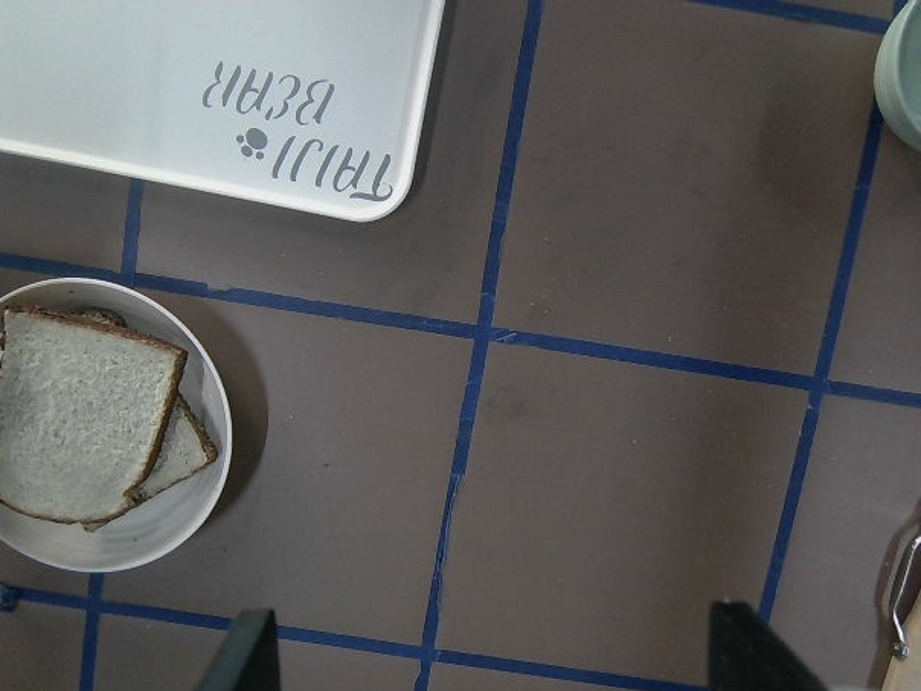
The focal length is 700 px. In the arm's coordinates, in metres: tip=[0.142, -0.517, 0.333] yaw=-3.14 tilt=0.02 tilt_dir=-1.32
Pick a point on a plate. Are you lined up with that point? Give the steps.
Plate: pixel (139, 537)
Where the gripper would land: (457, 413)
Error right in the picture ≈ -0.226 m
Error up in the picture ≈ -0.084 m
Picture right, in the arm's axes = (cos(yaw), sin(yaw)) = (cos(-3.14), sin(-3.14)) = (-1.000, -0.002)
Picture up, in the arm's axes = (-sin(yaw), cos(yaw)) = (0.002, -1.000)
Move = error right * picture right + error up * picture up = -0.226 * (-1.000, -0.002) + (-0.084) * (0.002, -1.000) = (0.226, 0.084) m
New position = tip + move = (0.142, -0.517) + (0.226, 0.084) = (0.368, -0.433) m
Length of the move = sqrt(0.226^2 + 0.084^2) = 0.241 m
Lined up (within 0.02 m)? 0.241 >= 0.02, so no
